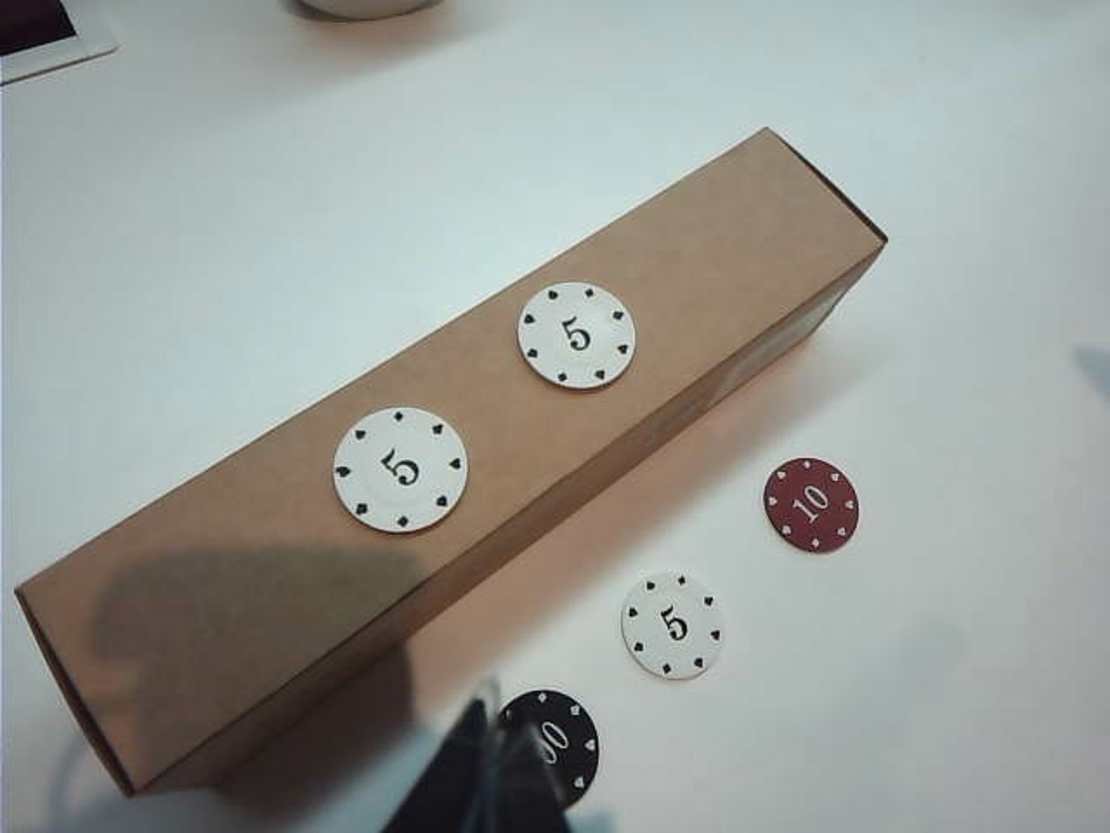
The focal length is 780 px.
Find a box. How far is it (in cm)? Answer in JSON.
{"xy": [217, 611], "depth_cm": 21.3}
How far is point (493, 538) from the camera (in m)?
0.240
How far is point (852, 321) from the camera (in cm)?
35.3
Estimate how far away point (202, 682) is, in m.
0.207
